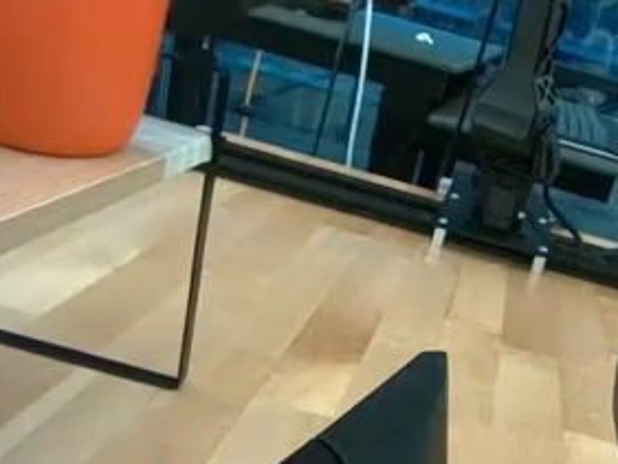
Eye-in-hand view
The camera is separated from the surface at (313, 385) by 45.7 centimeters.
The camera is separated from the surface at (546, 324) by 60.9 centimeters.
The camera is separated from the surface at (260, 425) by 40.9 centimeters.
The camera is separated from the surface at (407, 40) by 116.4 centimeters.
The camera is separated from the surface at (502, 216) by 73.4 centimeters.
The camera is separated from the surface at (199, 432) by 39.6 centimeters.
